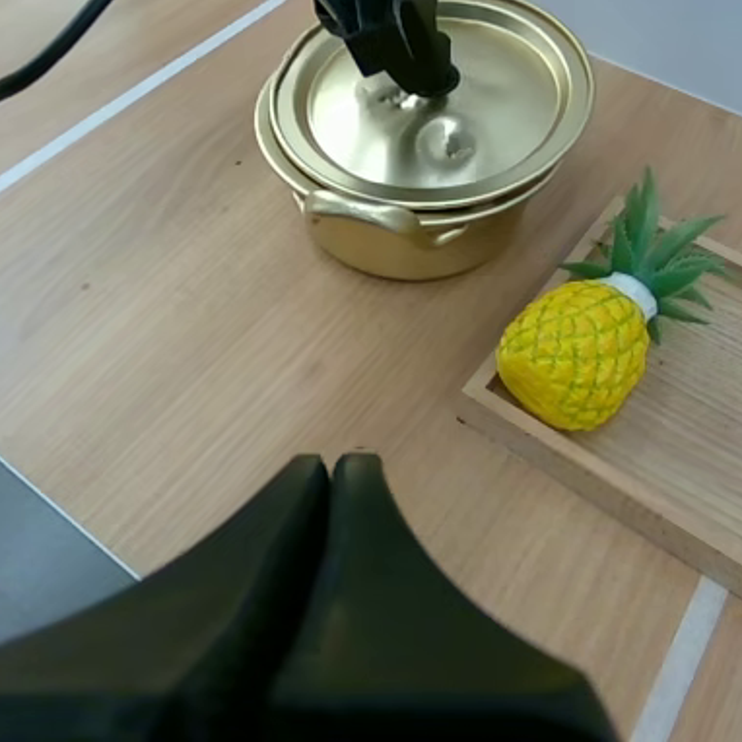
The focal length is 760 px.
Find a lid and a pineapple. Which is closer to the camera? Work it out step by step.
Lid: pixel (371, 140), depth ≈ 37.5 cm
Pineapple: pixel (572, 358), depth ≈ 31.0 cm
Compare the depths: 31.0 < 37.5
Answer: pineapple
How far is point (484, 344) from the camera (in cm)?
39.0
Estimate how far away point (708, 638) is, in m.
0.301
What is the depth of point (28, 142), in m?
0.480
